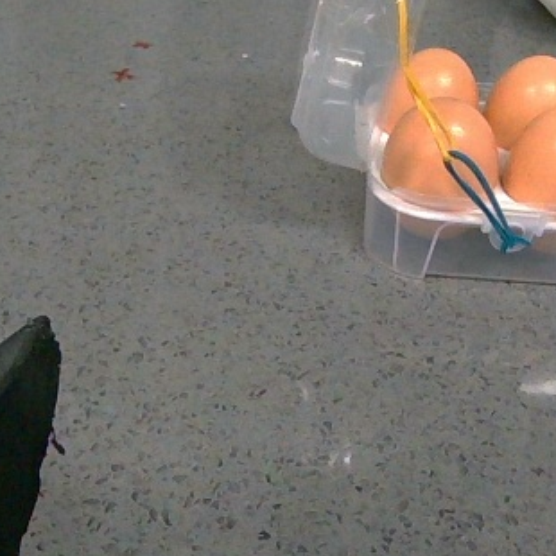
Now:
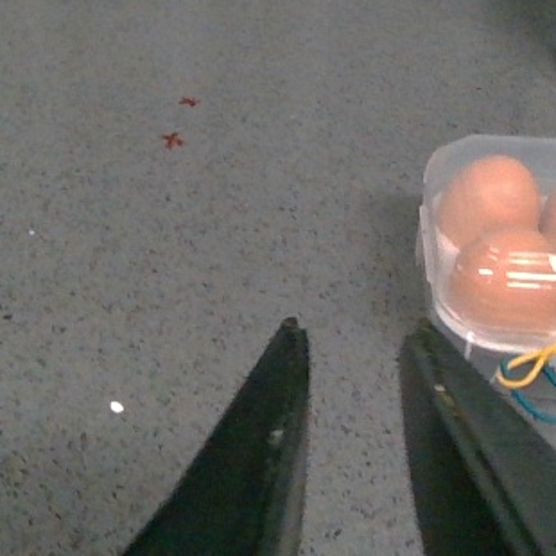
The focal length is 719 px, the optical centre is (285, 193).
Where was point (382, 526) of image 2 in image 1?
[310, 385]
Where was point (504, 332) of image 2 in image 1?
[435, 200]
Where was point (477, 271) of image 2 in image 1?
[406, 140]
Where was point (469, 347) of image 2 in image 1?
[398, 216]
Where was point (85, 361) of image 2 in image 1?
[14, 250]
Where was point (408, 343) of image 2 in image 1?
on the gripper
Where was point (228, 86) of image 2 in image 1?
[183, 33]
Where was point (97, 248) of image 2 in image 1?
[37, 160]
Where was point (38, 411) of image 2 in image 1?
out of view
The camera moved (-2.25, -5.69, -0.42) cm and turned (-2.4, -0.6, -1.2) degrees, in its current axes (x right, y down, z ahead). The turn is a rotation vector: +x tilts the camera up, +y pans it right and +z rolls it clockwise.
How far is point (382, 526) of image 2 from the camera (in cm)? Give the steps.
Match in image 1: (310, 385)
Lens distortion: small
Without the rotation = (310, 385) rotated by (2.4, 0.6, 1.2) degrees = (314, 354)
Shift in y = 354 − 526 = -172 px
Pixels from centre = 354 − 193 = 161 px
Depth = (focal length × move down − pixels from centre × move ahead) / shift = (719 × (-5.69) − 161 × (-0.42)) / (-172) = (-4091.11 − (-67.62)) / (-172) = -4023.49 / (-172) = 23.4 cm
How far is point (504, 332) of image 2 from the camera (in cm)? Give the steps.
Match in image 1: (435, 200)
Lens distortion: small
Without the rotation = (435, 200) rotated by (2.4, 0.6, 1.2) degrees = (443, 173)
Shift in y = 173 − 332 = -159 px
Pixels from centre = 173 − 193 = -20 px
Depth = (focal length × move down − pixels from centre × move ahead) / shift = (719 × (-5.69) − (-20) × (-0.42)) / (-159) = (-4091.11 − 8.4) / (-159) = -4099.51 / (-159) = 25.8 cm
